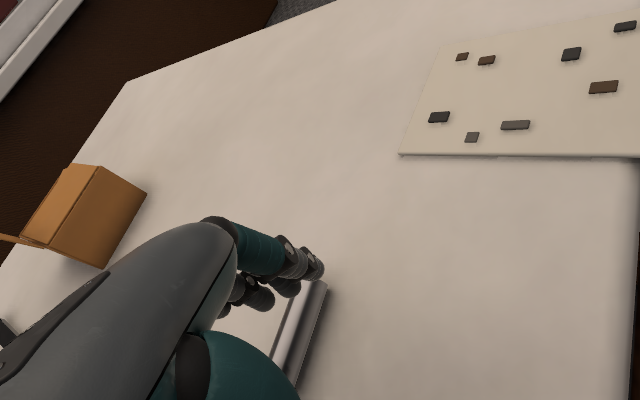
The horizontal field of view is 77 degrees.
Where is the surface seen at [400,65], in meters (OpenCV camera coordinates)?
(0.085, -0.143, 0.424)

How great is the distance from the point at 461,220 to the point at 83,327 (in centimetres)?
25.8

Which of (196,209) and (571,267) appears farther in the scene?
(196,209)

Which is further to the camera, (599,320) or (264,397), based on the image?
(599,320)

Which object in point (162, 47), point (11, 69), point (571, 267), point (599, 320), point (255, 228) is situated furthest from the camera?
point (162, 47)

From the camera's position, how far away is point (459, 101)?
0.343m

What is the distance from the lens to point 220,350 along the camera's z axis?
0.093 m

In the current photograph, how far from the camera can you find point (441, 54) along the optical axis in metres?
0.388

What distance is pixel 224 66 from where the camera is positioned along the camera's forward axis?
0.716 meters

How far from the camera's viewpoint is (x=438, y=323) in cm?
26.2

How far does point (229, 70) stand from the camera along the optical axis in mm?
692

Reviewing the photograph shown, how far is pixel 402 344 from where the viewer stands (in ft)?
0.882

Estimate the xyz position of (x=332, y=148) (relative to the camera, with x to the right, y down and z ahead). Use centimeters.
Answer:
(1.3, -5.4, 41.9)

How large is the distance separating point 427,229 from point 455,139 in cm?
8.0

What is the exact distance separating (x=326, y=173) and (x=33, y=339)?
33.5 cm

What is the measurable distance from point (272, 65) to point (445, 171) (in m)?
0.377

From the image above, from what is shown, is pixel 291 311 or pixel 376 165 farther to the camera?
pixel 376 165

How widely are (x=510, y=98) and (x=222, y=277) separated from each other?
0.286 m

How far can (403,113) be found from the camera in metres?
0.384

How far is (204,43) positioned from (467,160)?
264.3 cm

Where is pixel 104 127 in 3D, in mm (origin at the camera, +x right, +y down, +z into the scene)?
(-521, -175, 966)

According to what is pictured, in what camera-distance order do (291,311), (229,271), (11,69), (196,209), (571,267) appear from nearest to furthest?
(229,271) → (571,267) → (291,311) → (196,209) → (11,69)

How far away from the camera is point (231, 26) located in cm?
275.9
